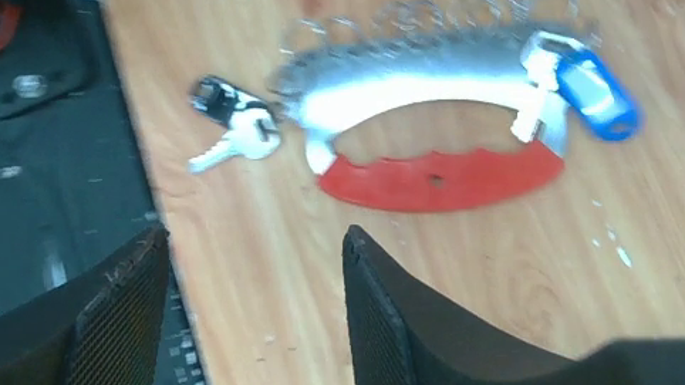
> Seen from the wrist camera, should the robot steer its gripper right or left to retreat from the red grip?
left
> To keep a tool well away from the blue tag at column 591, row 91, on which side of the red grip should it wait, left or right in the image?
left
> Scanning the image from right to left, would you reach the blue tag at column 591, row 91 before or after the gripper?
before
